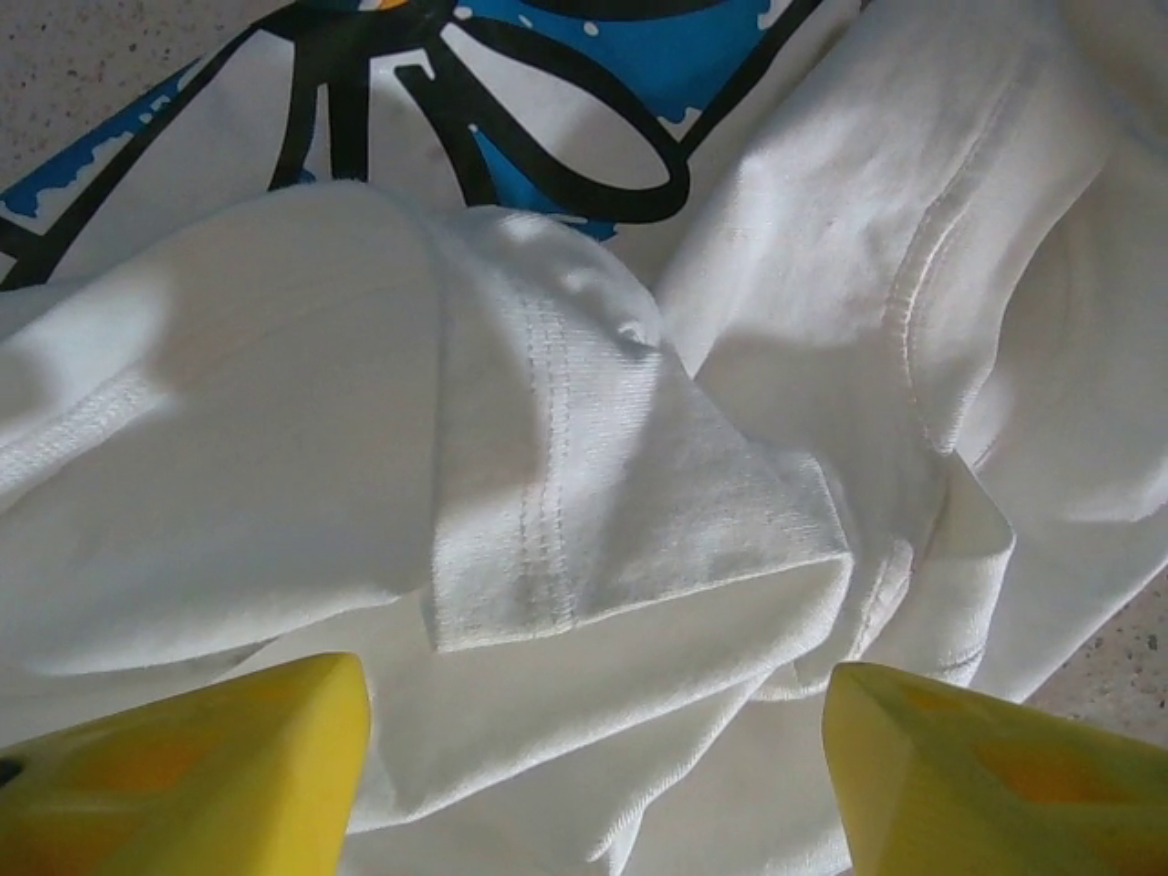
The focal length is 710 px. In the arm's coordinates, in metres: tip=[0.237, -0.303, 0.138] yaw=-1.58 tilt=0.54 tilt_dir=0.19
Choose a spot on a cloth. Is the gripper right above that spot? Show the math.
Cloth: pixel (597, 511)
Where the gripper would land: (616, 643)
Gap right in the picture ~ -0.002 m
Gap up in the picture ~ 0.023 m
Picture right, in the arm's axes = (cos(yaw), sin(yaw)) = (cos(-1.58), sin(-1.58)) = (-0.009, -1.000)
Picture up, in the arm's axes = (-sin(yaw), cos(yaw)) = (1.000, -0.009)
Move = gap right * picture right + gap up * picture up = -0.002 * (-0.009, -1.000) + 0.023 * (1.000, -0.009) = (0.023, 0.002) m
New position = tip + move = (0.237, -0.303) + (0.023, 0.002) = (0.260, -0.301) m
Distance to move = sqrt(0.023**2 + 0.002**2) = 0.023 m
Lined up (within 0.02 m)? 0.023 >= 0.02, so no
